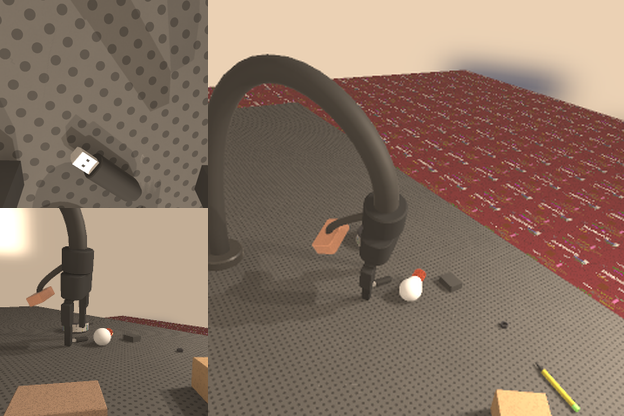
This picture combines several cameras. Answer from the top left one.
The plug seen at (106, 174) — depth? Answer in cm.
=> Its depth is about 12.4 centimetres.
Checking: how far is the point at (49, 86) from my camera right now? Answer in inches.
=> Somewhere near 4.4 inches.
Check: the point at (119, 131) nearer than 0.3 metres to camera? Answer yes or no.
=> yes
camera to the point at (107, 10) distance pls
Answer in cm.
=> It's roughly 11.0 centimetres from the lens.
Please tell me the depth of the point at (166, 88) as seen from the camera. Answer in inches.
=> Depth: 5.3 inches.
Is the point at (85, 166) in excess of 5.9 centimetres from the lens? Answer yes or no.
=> yes
